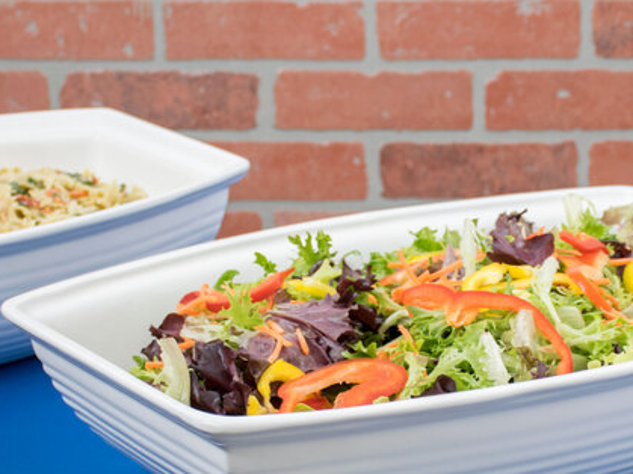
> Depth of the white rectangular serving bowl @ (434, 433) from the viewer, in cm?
The white rectangular serving bowl @ (434, 433) sits about 80.6 cm away.
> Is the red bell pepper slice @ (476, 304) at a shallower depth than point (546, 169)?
Yes.
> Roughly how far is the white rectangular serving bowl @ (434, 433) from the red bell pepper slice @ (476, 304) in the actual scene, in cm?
About 12.8 cm.
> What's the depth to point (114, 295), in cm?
It's about 97.4 cm away.
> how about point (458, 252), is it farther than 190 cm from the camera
No.
